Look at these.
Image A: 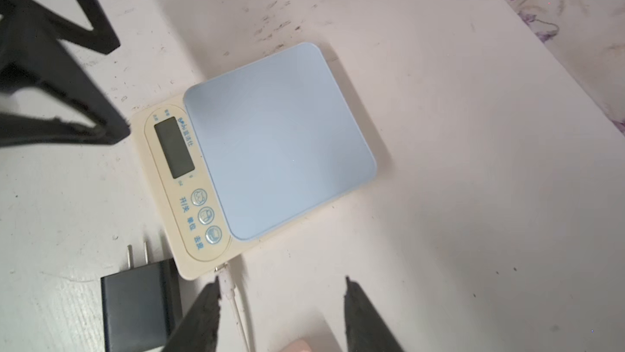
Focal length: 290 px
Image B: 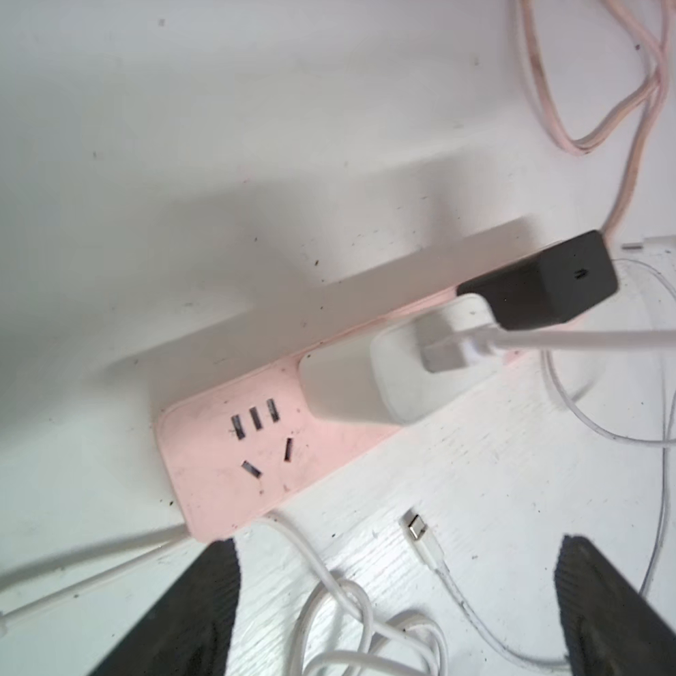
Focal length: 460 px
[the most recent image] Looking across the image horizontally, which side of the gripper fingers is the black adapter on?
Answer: Right
